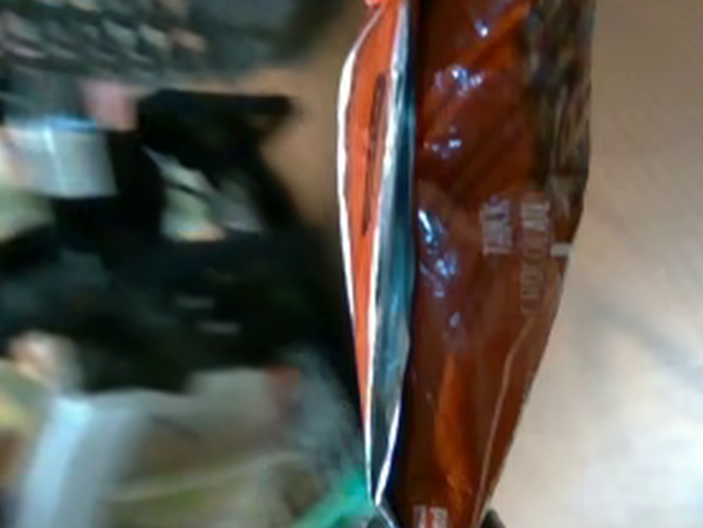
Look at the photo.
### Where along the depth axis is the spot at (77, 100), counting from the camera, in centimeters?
36.3 centimeters

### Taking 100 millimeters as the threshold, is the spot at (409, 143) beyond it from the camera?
no

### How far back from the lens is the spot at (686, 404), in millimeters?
344 millimeters

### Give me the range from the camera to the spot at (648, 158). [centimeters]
35.7 centimeters

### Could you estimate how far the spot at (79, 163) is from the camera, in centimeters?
35.7 centimeters

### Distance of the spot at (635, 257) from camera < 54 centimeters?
yes

